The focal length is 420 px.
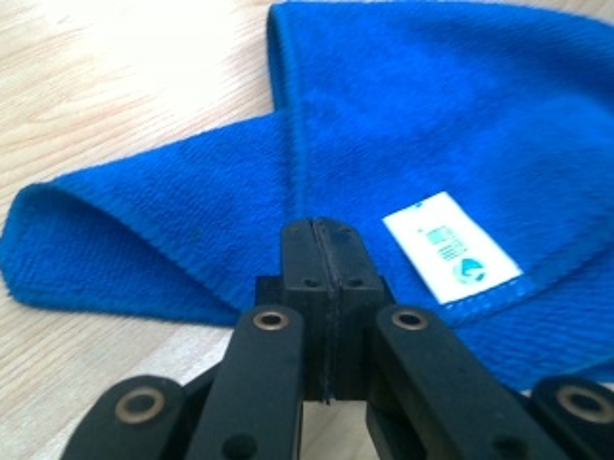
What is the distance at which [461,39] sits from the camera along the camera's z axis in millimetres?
152

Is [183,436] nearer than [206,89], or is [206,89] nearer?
[183,436]

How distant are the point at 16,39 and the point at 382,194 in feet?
0.57

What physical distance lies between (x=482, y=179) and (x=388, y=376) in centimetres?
7.5

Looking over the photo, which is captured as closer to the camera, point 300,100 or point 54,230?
point 54,230

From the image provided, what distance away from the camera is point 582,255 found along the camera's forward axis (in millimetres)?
96

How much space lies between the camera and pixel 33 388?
0.339ft

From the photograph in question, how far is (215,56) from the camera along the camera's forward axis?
0.18m

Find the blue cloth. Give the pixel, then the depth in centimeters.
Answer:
(482, 125), 13.7 centimeters

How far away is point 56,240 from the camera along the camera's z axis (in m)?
0.10

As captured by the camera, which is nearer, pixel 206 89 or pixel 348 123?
pixel 348 123

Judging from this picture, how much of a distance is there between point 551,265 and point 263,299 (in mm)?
65

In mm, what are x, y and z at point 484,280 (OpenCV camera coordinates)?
(40, 12, 99)

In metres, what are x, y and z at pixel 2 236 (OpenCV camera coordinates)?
(-0.079, 0.002, 0.101)

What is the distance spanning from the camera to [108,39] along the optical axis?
6.97 inches

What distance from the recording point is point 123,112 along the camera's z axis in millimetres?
156

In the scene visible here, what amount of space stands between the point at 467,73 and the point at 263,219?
3.64 inches

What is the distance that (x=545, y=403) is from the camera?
0.192ft
